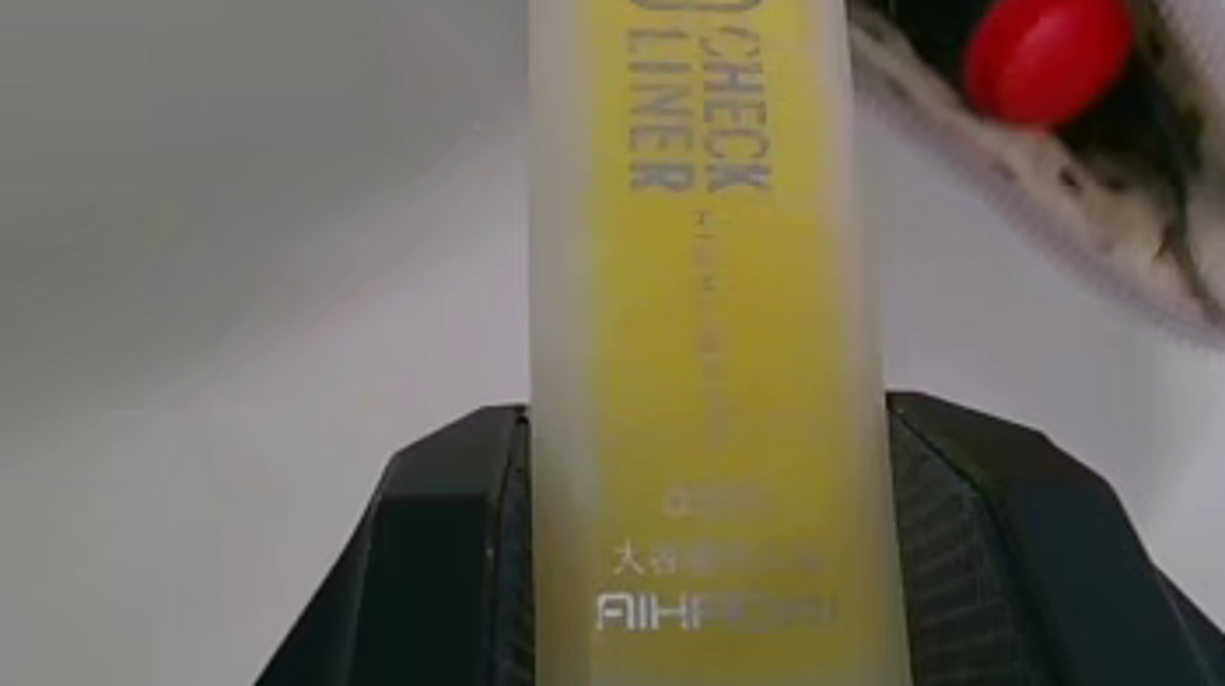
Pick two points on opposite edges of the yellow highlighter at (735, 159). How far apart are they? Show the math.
Real span ≈ 2.3 cm
Edge pixels: (533, 163), (851, 157)
Span in the image = sqrt((851 - 533)^2 + (163 - 157)^2) = 318 px
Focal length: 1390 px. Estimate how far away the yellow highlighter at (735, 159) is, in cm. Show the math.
Depth = focal length * real span / span in the image = 1390 * 2.3 / 318 = 10.1 cm
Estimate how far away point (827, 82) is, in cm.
10.0
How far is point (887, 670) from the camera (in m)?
0.085
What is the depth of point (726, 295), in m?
0.092
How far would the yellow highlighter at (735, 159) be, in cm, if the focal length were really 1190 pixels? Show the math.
Depth = focal length * real span / span in the image = 1190 * 2.3 / 318 = 8.6 cm
